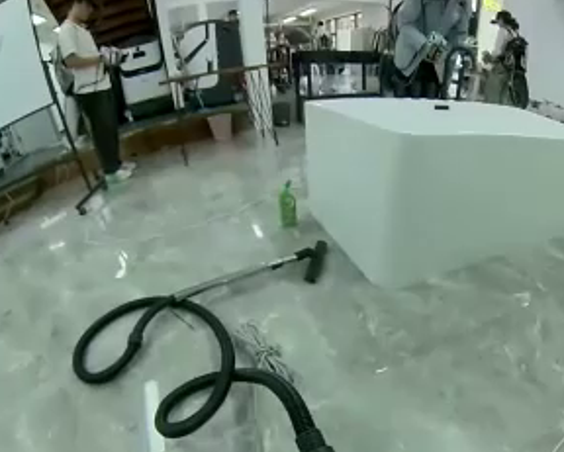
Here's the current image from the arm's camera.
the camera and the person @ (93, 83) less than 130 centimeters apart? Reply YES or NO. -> NO
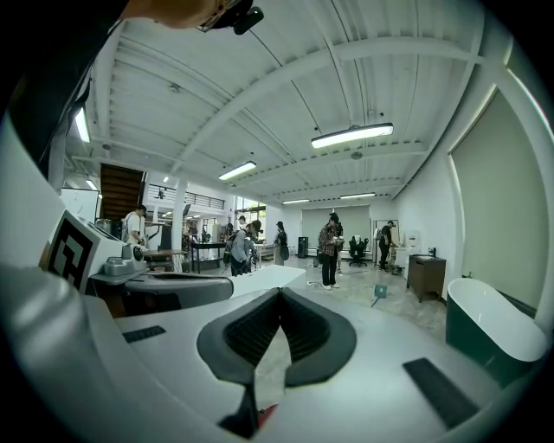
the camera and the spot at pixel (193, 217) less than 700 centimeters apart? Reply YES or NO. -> YES
